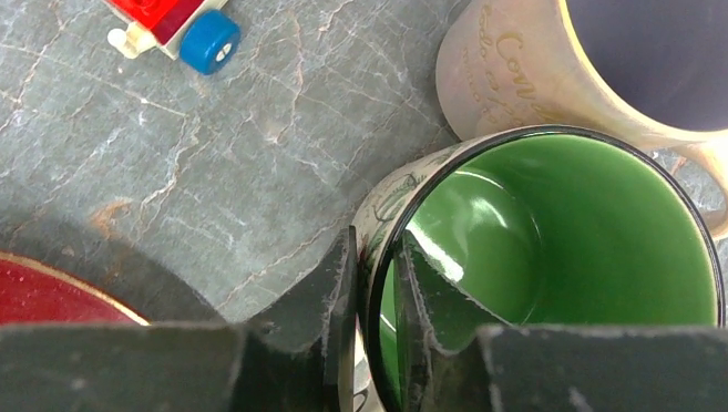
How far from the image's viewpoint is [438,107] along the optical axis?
0.771 feet

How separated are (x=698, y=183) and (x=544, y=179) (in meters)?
0.142

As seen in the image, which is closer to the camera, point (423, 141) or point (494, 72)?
point (494, 72)

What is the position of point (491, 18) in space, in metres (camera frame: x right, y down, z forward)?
(0.044, -0.065, 0.161)

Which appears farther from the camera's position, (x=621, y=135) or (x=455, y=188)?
(x=455, y=188)

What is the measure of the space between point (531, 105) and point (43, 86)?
20.4 cm

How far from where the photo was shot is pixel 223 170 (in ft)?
0.727

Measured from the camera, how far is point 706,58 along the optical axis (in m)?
0.161

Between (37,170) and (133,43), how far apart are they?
0.070m

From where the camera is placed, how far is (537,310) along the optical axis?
0.205m

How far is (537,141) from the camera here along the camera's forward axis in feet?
0.470

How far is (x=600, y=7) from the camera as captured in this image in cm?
19.2

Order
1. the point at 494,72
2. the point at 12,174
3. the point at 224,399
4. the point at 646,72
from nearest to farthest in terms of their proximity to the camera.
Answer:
the point at 224,399, the point at 494,72, the point at 646,72, the point at 12,174

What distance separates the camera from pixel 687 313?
14.4 cm

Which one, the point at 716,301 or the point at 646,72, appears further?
the point at 646,72

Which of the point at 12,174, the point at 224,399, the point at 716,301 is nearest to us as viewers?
the point at 224,399

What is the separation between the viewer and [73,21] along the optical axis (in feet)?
0.696

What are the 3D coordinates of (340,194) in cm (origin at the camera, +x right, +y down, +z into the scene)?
(-1.1, -0.6, 22.9)

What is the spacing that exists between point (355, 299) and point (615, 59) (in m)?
0.168

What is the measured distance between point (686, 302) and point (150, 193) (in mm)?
211

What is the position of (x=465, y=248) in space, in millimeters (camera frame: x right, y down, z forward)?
(44, 18, 204)

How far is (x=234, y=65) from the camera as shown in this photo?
0.727 ft

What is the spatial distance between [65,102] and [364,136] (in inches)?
5.22
